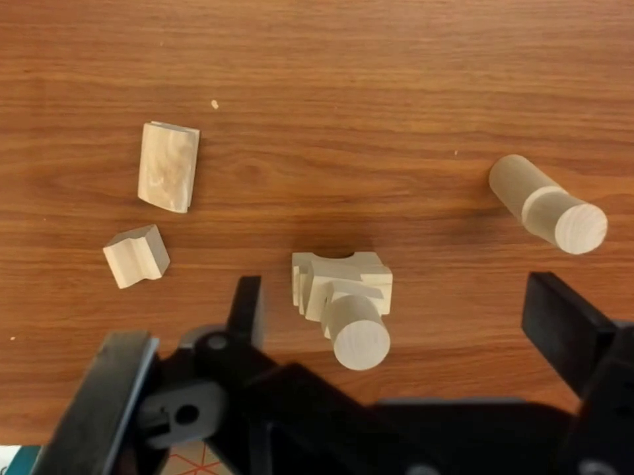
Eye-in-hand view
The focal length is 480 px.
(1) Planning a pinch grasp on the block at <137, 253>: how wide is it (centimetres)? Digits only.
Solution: 3.7
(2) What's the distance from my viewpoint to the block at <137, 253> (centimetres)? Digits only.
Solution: 32.3
